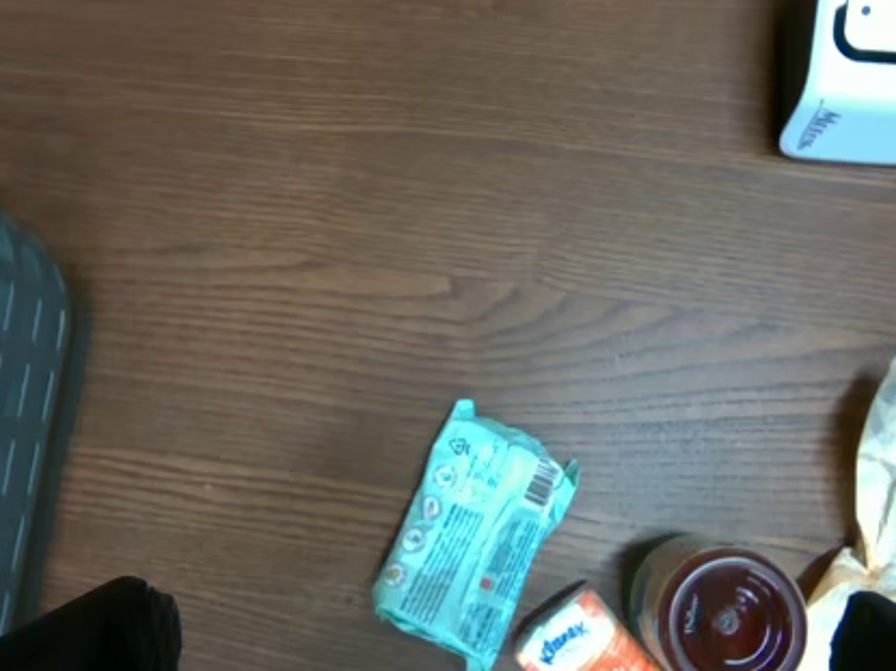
Would the centre of the photo get closer to the dark red lid if the dark red lid were nudged slightly rightward?
=> No.
If this photo were turned upside down, would the teal packet near (493, 495) show up to the right or left of the dark red lid?
=> Right.
